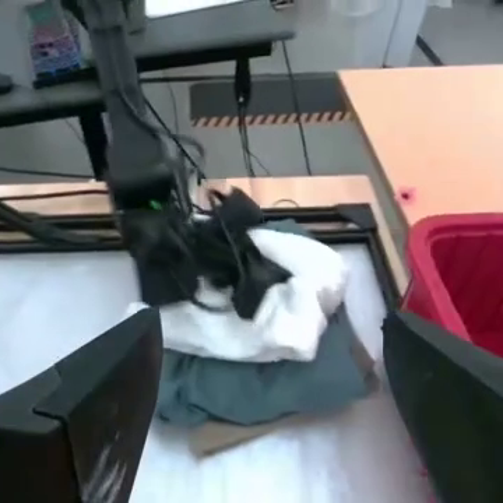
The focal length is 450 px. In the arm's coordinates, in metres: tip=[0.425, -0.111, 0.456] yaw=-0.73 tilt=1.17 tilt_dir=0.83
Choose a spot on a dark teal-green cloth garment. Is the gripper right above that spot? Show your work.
Dark teal-green cloth garment: at (243, 393)
Going straight down, the gripper lands: below the picture
Offset right in the picture: about 0.014 m
Offset up in the picture: about 0.200 m
Picture right, in the arm's axes = (cos(yaw), sin(yaw)) = (cos(-0.73), sin(-0.73)) = (0.745, -0.667)
Picture up, in the arm's axes = (-sin(yaw), cos(yaw)) = (0.667, 0.745)
Move = offset right * picture right + offset up * picture up = 0.014 * (0.745, -0.667) + 0.200 * (0.667, 0.745) = (0.144, 0.140) m
Target = tip + move = (0.425, -0.111) + (0.144, 0.140) = (0.569, 0.029) m
Distance to move = sqrt(0.144^2 + 0.140^2) = 0.201 m
Lined up (within 0.02 m)? 0.201 >= 0.02, so no
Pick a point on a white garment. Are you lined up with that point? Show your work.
White garment: at (274, 337)
Going straight down, the gripper lands: below the picture
Offset right in the picture: about 0.046 m
Offset up in the picture: about 0.235 m
Picture right, in the arm's axes = (cos(yaw), sin(yaw)) = (cos(-0.73), sin(-0.73)) = (0.745, -0.667)
Picture up, in the arm's axes = (-sin(yaw), cos(yaw)) = (0.667, 0.745)
Move = offset right * picture right + offset up * picture up = 0.046 * (0.745, -0.667) + 0.235 * (0.667, 0.745) = (0.191, 0.144) m
Target = tip + move = (0.425, -0.111) + (0.191, 0.144) = (0.616, 0.033) m
Distance to move = sqrt(0.191^2 + 0.144^2) = 0.239 m
Lined up (within 0.02 m)? 0.239 >= 0.02, so no
